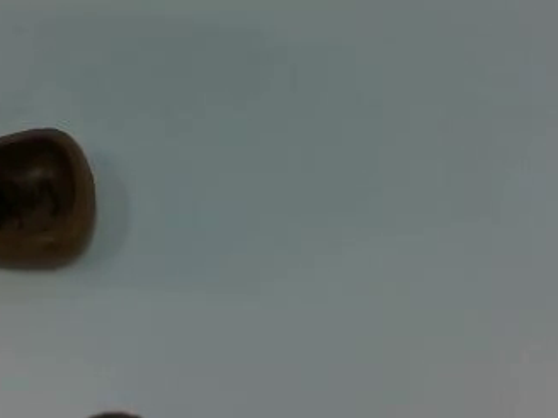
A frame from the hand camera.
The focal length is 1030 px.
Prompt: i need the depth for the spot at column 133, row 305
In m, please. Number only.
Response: 0.466

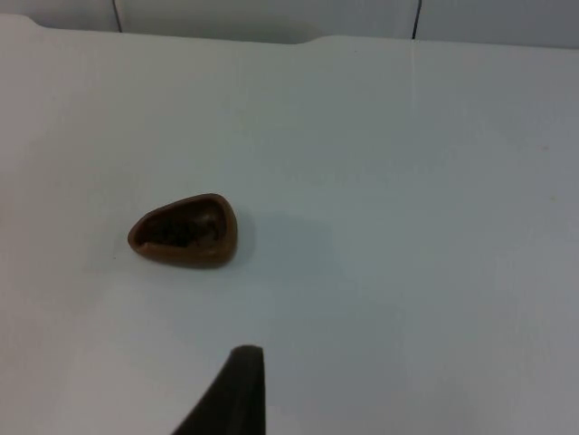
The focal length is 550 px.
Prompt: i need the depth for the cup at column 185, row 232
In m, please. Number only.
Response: 0.502

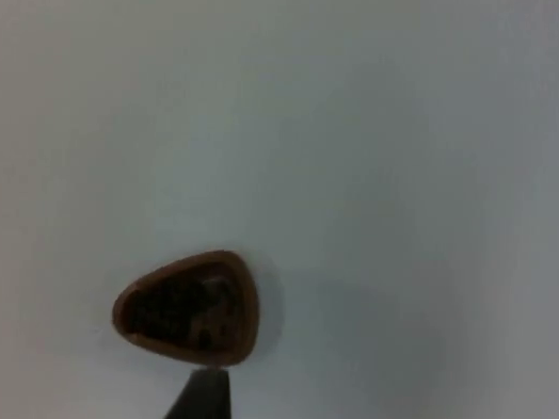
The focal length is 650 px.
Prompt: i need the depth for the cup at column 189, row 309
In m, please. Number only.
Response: 0.436

